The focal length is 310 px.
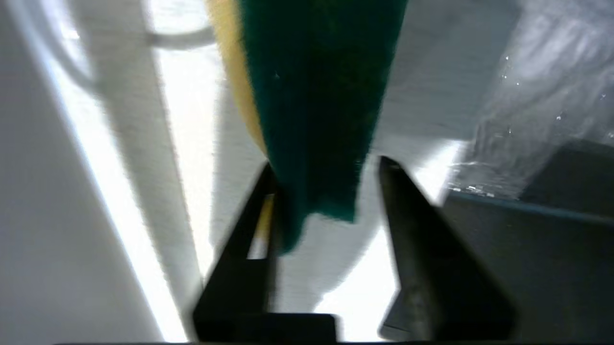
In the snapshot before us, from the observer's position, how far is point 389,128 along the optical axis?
0.152 metres

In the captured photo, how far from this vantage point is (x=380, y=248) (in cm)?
20.9
